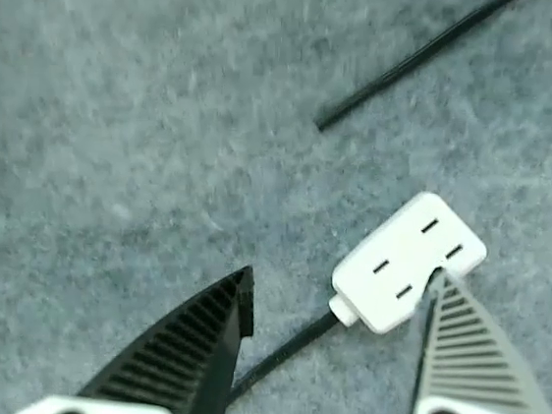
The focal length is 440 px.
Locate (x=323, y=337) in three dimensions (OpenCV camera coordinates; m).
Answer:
(0.019, 0.051, 0.173)

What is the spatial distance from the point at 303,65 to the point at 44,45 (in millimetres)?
110

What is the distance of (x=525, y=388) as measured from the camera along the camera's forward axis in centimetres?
8.2

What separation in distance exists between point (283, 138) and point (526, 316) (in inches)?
4.46

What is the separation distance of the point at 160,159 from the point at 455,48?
0.123 metres

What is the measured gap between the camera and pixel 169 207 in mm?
180

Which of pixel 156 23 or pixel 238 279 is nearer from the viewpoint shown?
pixel 238 279

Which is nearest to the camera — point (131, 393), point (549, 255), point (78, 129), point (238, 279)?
point (131, 393)

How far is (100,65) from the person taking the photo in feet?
0.609

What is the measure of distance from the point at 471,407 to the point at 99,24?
0.189 meters

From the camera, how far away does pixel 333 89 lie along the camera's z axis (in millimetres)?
175

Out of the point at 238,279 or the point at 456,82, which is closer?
the point at 238,279

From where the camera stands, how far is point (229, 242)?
178 mm

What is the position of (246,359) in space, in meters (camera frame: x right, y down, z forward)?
(-0.012, 0.061, 0.176)

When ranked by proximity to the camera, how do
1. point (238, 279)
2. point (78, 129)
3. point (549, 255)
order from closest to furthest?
point (238, 279) < point (549, 255) < point (78, 129)

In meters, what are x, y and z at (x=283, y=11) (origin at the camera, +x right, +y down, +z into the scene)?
(0.003, -0.077, 0.178)

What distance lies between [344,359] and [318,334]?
0.015 metres

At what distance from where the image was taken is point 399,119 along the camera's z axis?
17.2cm

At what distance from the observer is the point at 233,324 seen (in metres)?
0.113

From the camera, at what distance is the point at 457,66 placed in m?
0.170

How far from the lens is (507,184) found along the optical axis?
16.7 cm

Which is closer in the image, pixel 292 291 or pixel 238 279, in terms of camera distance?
pixel 238 279

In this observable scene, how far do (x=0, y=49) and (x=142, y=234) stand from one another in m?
0.102
